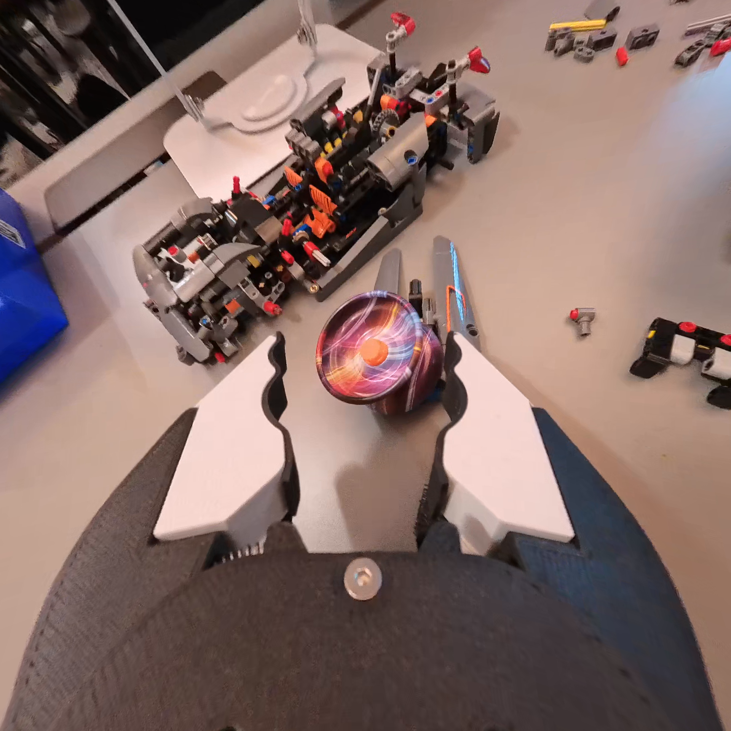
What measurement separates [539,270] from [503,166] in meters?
0.091

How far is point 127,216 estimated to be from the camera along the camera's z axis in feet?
1.028

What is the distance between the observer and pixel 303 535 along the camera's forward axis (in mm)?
168

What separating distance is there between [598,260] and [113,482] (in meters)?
0.340

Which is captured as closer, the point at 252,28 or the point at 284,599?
the point at 284,599

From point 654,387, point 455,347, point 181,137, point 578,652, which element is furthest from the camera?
point 181,137

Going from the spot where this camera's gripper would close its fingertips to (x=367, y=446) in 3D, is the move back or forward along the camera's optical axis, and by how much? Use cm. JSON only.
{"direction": "forward", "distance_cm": 2.5}

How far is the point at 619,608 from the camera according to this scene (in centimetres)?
4.9

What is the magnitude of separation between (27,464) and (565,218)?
16.55 inches

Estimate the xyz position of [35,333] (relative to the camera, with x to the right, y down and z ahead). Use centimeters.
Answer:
(-27.5, -2.6, 25.6)

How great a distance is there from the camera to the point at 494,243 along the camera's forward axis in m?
0.201

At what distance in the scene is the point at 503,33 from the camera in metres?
0.269

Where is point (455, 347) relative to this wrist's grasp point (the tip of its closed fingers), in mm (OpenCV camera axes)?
(35, 8, -32)

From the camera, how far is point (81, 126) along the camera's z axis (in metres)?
1.386

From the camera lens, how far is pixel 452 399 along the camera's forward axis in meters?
0.101

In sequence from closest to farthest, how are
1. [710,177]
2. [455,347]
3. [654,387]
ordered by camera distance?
[455,347]
[654,387]
[710,177]

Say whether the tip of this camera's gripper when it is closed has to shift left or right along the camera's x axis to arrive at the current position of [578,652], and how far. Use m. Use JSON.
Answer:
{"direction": "right", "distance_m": 0.029}

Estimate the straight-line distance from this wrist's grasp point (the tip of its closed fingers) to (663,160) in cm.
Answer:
22.1

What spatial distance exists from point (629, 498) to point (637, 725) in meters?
0.137

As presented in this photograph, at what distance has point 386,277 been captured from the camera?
0.663ft

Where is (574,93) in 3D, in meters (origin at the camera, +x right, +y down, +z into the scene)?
(0.155, -0.202, 0.228)

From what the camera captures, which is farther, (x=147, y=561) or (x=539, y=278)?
(x=539, y=278)

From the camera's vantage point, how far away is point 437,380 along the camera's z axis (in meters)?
0.158

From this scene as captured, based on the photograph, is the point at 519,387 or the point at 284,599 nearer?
the point at 284,599

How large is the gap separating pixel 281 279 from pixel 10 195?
0.432 m

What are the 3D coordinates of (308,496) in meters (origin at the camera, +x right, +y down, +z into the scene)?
(-0.033, 0.074, 0.174)
